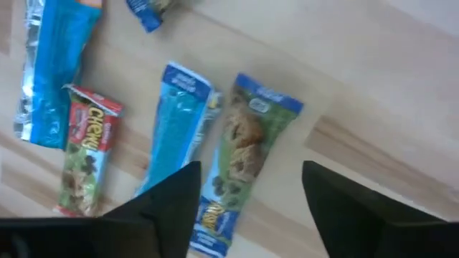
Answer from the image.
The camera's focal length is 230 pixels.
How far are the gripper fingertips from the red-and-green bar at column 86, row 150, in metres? 0.131 metres.
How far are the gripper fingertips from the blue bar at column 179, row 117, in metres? 0.064 metres.
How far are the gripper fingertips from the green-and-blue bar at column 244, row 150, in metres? 0.034 metres.
